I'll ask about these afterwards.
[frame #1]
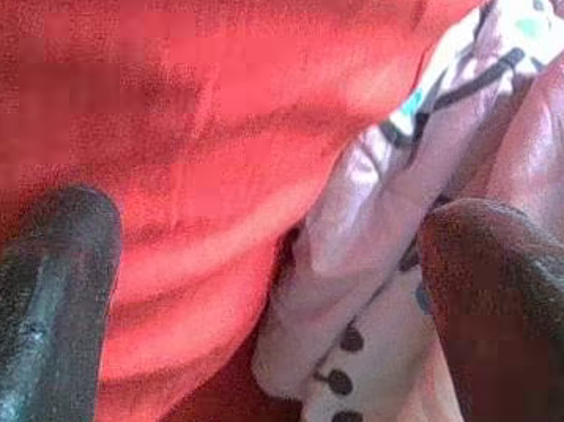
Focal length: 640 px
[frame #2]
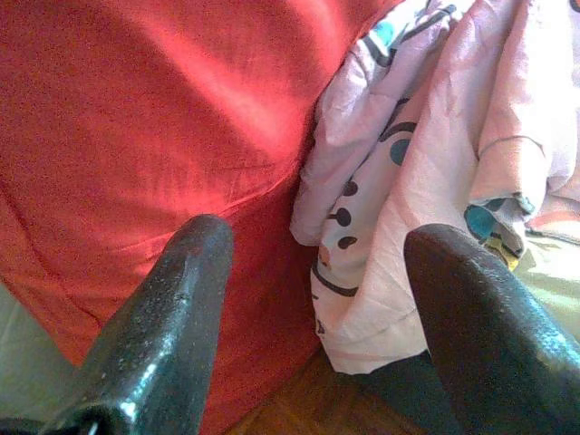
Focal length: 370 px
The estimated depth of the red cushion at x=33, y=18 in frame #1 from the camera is 8.2 centimetres.
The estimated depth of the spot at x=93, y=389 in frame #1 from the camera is 8.3 centimetres.
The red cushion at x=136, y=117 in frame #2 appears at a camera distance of 16.7 centimetres.
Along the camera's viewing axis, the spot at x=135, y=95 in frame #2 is 15.9 centimetres out.
